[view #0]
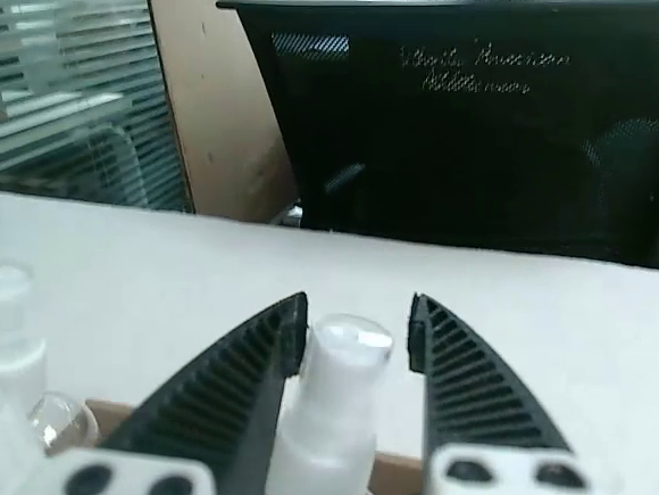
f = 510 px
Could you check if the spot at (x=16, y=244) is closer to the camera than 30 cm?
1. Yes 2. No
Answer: 2
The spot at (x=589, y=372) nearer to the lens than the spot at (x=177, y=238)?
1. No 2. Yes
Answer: 2
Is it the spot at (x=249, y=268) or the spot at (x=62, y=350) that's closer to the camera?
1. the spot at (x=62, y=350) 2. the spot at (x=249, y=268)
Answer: 1
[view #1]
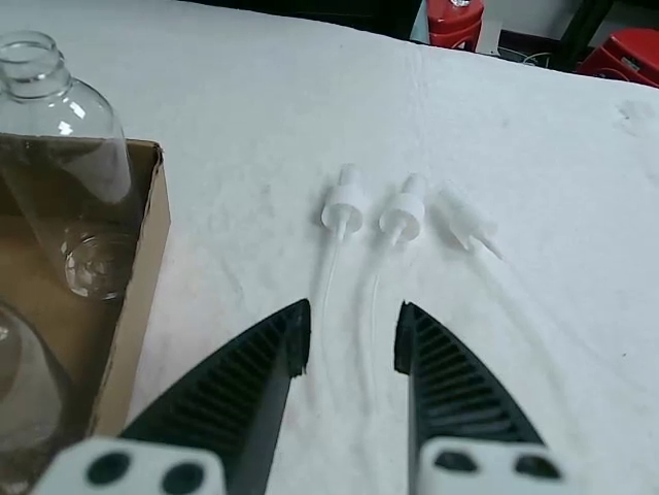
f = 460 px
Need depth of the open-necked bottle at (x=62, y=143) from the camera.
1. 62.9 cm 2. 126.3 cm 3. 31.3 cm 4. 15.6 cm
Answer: 4
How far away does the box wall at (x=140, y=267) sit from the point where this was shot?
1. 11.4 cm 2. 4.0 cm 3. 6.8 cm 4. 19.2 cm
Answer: 4
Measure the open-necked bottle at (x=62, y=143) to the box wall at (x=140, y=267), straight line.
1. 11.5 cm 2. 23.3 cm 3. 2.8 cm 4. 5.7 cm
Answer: 4
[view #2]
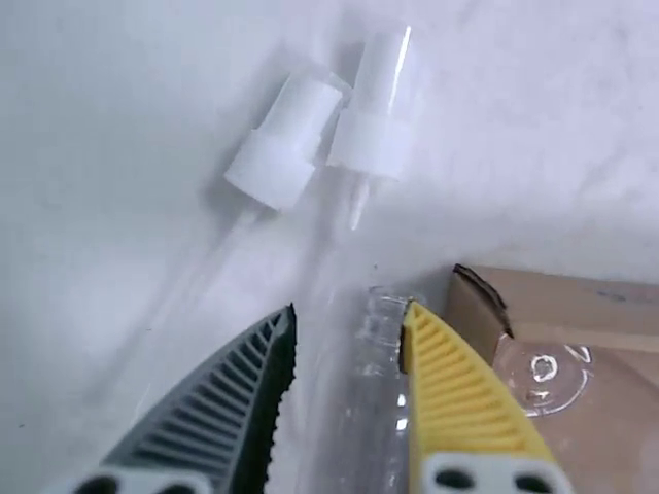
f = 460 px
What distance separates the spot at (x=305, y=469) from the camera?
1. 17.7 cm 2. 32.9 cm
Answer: 1
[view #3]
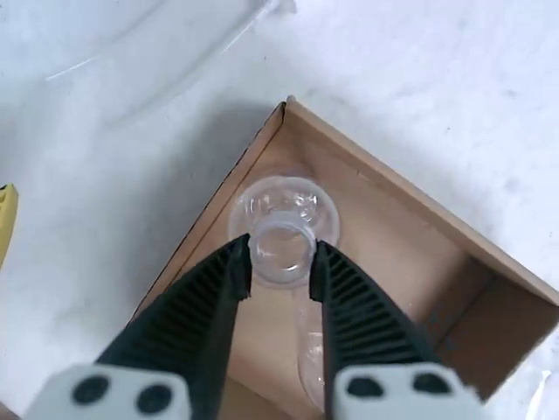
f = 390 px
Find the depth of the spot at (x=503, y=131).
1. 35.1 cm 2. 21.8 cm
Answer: 2
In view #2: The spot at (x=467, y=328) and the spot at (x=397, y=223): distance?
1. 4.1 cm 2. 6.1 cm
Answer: 1
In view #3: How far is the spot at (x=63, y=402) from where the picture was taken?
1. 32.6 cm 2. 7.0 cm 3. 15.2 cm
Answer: 2
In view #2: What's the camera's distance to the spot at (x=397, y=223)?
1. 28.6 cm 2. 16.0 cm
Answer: 2
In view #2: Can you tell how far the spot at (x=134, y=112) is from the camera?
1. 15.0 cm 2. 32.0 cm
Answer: 1
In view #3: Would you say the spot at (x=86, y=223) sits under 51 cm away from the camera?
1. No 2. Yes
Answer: 2
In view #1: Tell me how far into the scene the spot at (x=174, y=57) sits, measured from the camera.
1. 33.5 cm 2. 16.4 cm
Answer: 1
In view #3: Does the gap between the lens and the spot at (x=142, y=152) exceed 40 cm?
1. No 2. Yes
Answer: 1
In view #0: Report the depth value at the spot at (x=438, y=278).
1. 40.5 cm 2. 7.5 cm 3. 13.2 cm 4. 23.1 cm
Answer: 1
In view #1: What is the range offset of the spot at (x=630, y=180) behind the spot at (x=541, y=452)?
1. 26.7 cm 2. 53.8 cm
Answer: 1
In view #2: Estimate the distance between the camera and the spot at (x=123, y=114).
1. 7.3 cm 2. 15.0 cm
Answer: 2
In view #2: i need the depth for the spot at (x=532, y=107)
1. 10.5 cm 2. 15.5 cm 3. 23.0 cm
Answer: 2
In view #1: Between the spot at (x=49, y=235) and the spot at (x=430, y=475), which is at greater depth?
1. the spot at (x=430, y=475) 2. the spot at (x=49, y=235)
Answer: 2
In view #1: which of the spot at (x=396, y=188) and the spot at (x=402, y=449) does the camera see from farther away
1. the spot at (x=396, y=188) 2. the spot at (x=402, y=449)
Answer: 1
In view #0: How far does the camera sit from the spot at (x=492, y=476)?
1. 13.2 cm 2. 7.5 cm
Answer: 2
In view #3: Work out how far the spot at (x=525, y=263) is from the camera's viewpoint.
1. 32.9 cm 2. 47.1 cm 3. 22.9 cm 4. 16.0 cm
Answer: 3
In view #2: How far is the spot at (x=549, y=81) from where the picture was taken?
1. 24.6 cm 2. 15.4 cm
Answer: 2
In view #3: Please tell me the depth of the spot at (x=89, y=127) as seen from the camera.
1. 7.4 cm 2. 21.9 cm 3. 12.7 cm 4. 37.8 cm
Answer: 2
